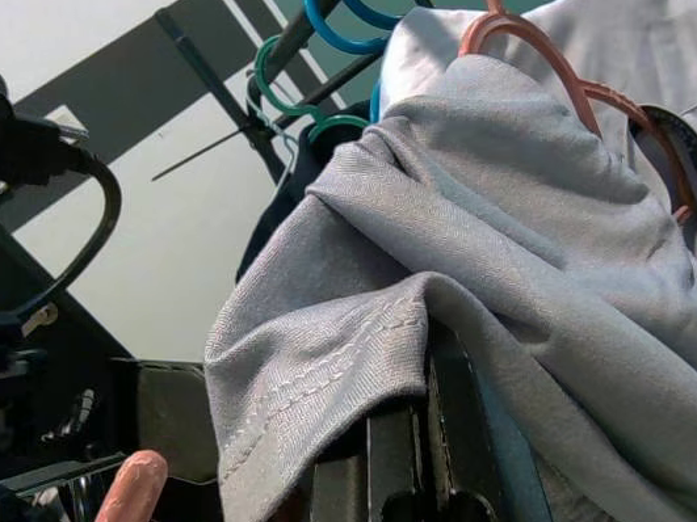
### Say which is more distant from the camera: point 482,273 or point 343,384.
point 482,273

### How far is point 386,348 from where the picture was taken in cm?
8 cm

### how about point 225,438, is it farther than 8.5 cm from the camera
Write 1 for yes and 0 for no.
1

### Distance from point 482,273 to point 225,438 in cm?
6 cm

